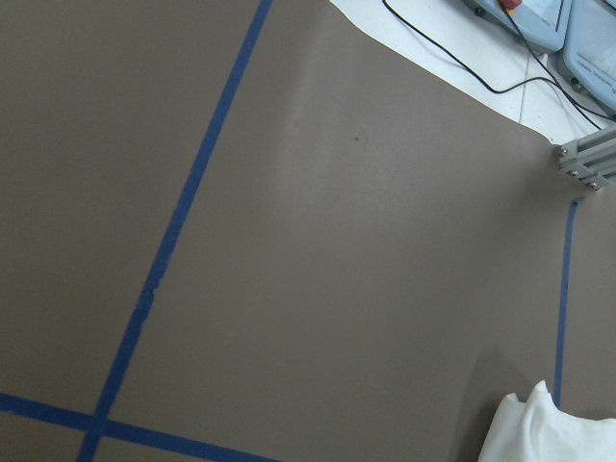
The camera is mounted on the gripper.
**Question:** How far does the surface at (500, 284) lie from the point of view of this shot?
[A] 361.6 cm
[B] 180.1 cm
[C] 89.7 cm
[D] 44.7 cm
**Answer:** [D] 44.7 cm

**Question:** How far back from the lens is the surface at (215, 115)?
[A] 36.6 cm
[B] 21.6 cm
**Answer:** [A] 36.6 cm

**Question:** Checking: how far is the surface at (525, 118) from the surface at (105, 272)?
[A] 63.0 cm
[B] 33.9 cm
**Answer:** [A] 63.0 cm

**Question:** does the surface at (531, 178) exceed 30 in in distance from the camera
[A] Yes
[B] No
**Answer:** [B] No

